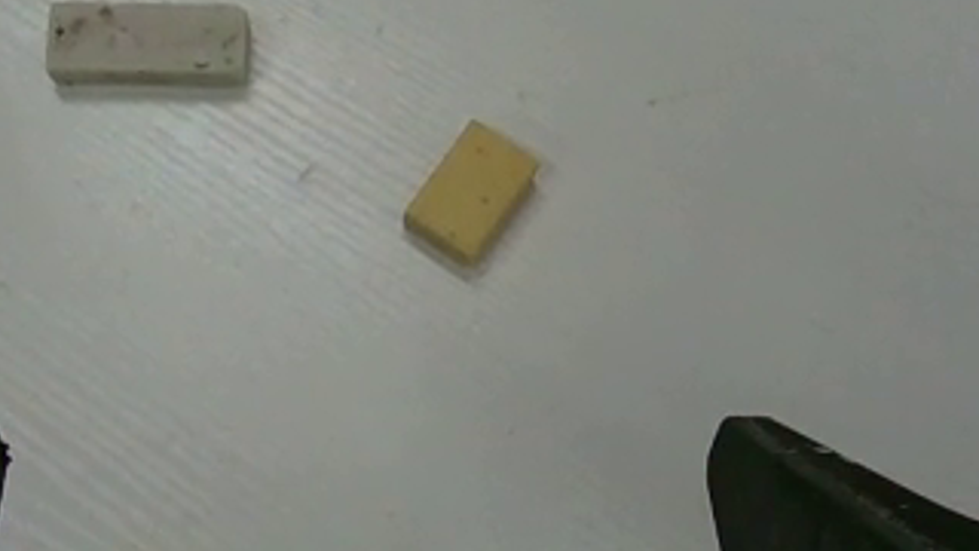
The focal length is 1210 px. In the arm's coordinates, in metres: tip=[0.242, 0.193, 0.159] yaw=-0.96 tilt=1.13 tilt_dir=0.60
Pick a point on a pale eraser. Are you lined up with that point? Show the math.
Pale eraser: at (102, 44)
Spot straight below the gripper: (347, 525)
Offset right in the image: about -0.065 m
Offset up in the image: about 0.126 m
Image right, in the arm's axes = (cos(yaw), sin(yaw)) = (cos(-0.96), sin(-0.96)) = (0.574, -0.819)
Image up, in the arm's axes = (-sin(yaw), cos(yaw)) = (0.819, 0.574)
Move = offset right * image right + offset up * image up = -0.065 * (0.574, -0.819) + 0.126 * (0.819, 0.574) = (0.066, 0.126) m
Goal = tip + move = (0.242, 0.193) + (0.066, 0.126) = (0.308, 0.319) m
Distance to move = sqrt(0.066^2 + 0.126^2) = 0.142 m
Lined up (within 0.02 m)? 0.142 >= 0.02, so no
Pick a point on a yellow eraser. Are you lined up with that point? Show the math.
Yellow eraser: at (484, 182)
Spot straight below the gripper: (347, 525)
Offset right in the image: about 0.036 m
Offset up in the image: about 0.087 m
Image right, in the arm's axes = (cos(yaw), sin(yaw)) = (cos(-0.96), sin(-0.96)) = (0.574, -0.819)
Image up, in the arm's axes = (-sin(yaw), cos(yaw)) = (0.819, 0.574)
Move = offset right * image right + offset up * image up = 0.036 * (0.574, -0.819) + 0.087 * (0.819, 0.574) = (0.092, 0.020) m
Goal = tip + move = (0.242, 0.193) + (0.092, 0.020) = (0.334, 0.213) m
Distance to move = sqrt(0.092^2 + 0.020^2) = 0.094 m
Lined up (within 0.02 m)? 0.094 >= 0.02, so no
